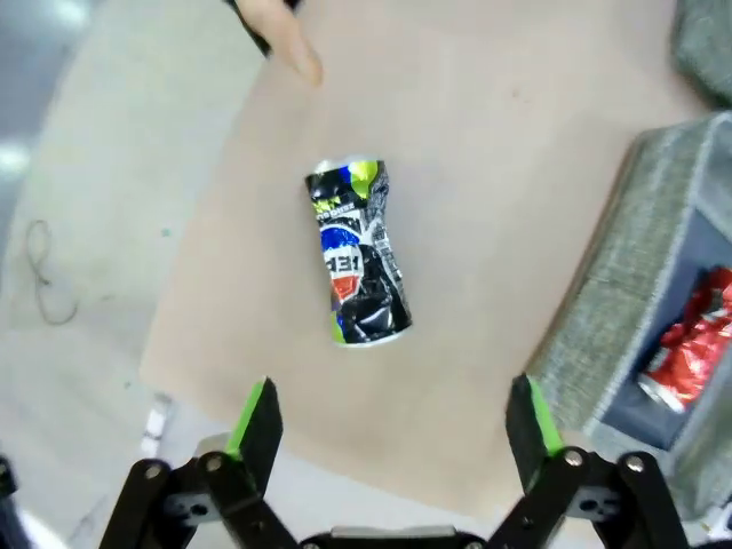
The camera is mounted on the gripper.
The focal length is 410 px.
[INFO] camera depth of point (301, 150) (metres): 0.275
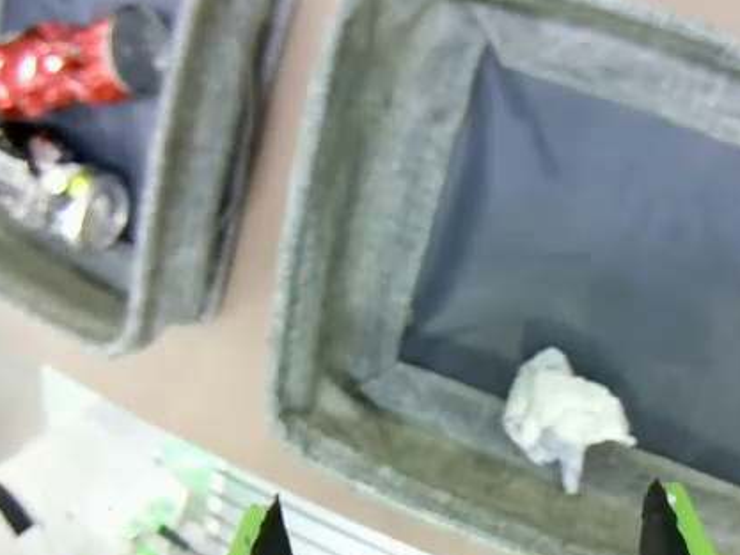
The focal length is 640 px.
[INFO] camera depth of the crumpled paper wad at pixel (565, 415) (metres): 0.278
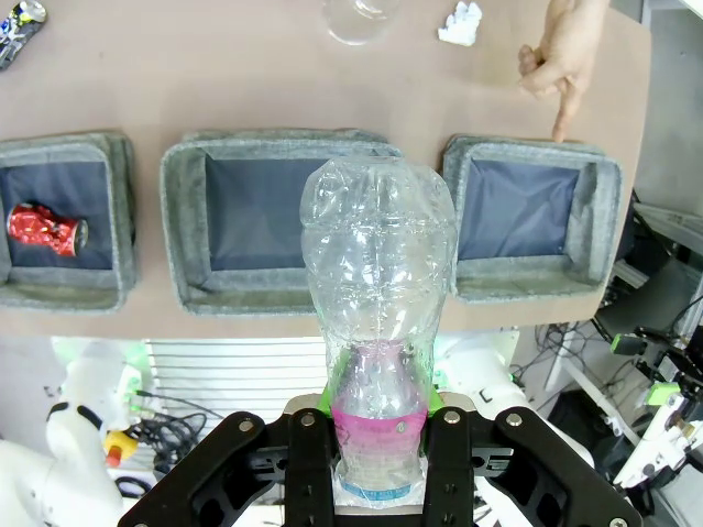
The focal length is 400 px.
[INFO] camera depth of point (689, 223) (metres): 1.517
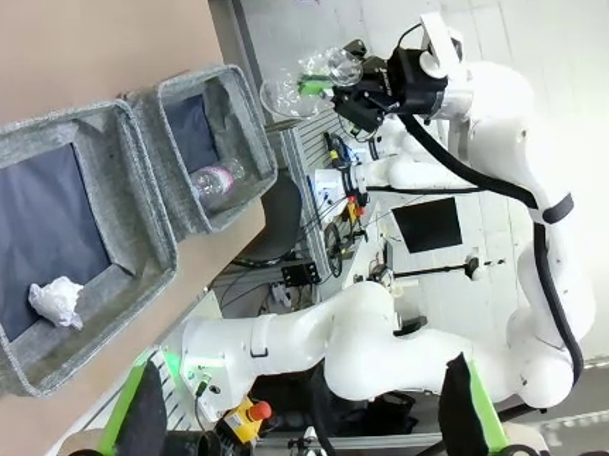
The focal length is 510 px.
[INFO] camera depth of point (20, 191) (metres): 0.465
